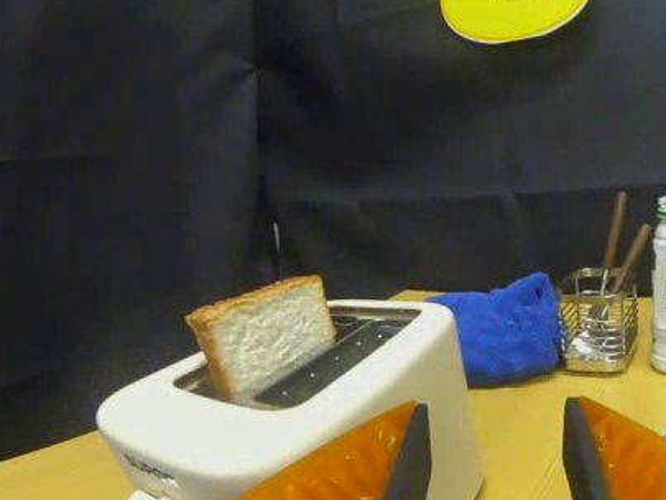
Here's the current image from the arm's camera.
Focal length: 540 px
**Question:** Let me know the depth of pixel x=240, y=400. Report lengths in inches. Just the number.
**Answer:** 9.6

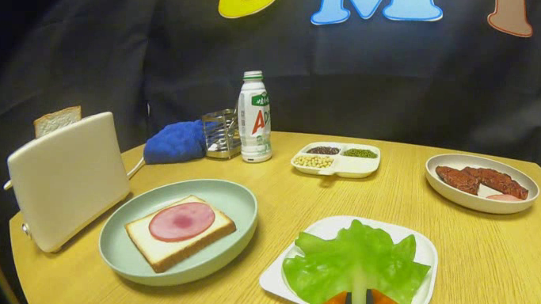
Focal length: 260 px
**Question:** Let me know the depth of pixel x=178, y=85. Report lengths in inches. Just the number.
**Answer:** 42.3

